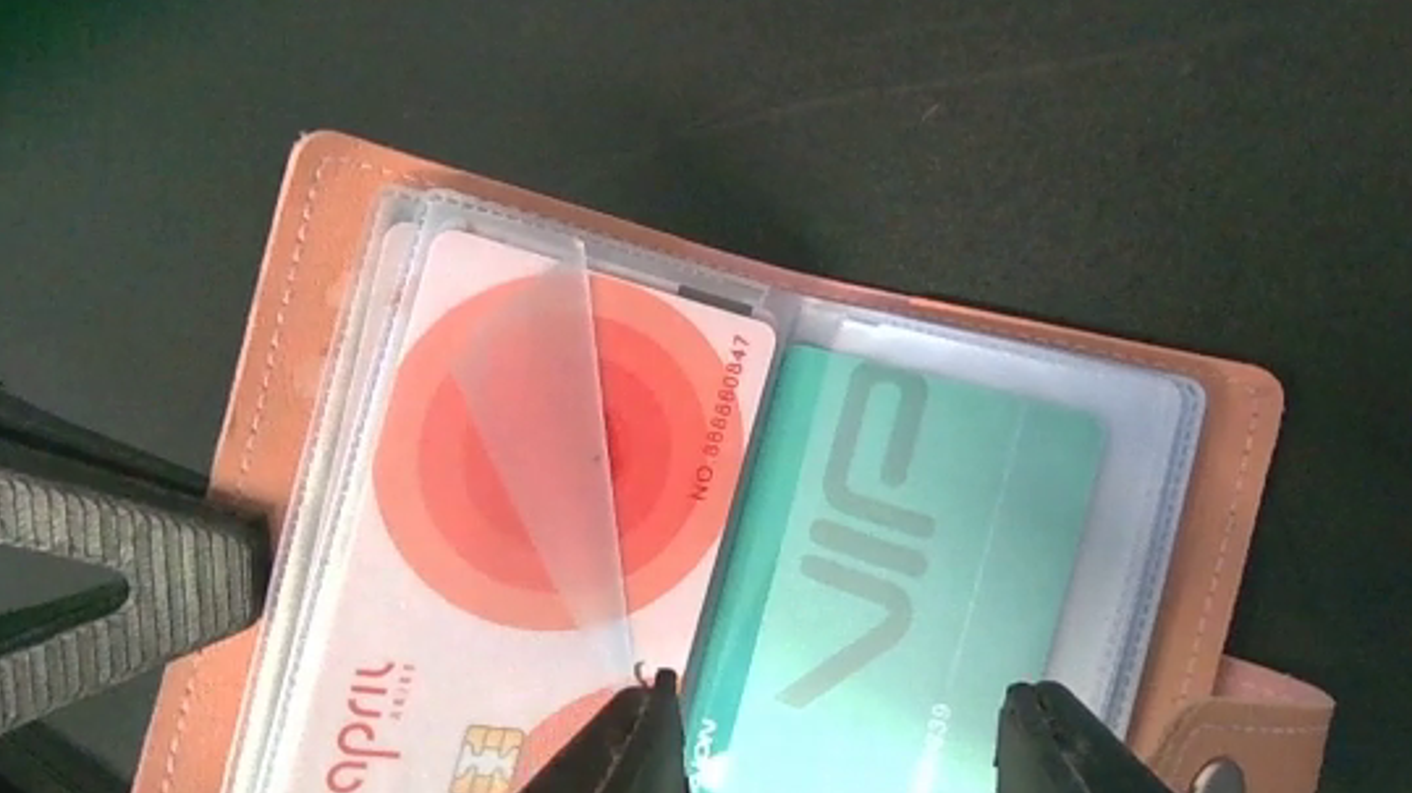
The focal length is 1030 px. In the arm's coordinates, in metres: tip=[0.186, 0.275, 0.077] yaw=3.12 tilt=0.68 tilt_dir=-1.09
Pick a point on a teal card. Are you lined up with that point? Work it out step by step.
Teal card: at (912, 503)
Spot straight below the gripper: (991, 658)
Error right in the image ~ -0.011 m
Error up in the image ~ 0.023 m
Image right, in the arm's axes = (cos(yaw), sin(yaw)) = (cos(3.12), sin(3.12)) = (-1.000, 0.022)
Image up, in the arm's axes = (-sin(yaw), cos(yaw)) = (-0.022, -1.000)
Move = error right * image right + error up * image up = -0.011 * (-1.000, 0.022) + 0.023 * (-0.022, -1.000) = (0.010, -0.023) m
New position = tip + move = (0.186, 0.275) + (0.010, -0.023) = (0.196, 0.252) m
Length of the move = sqrt(0.010**2 + (-0.023)**2) = 0.025 m
Lined up (within 0.02 m)? 0.025 >= 0.02, so no
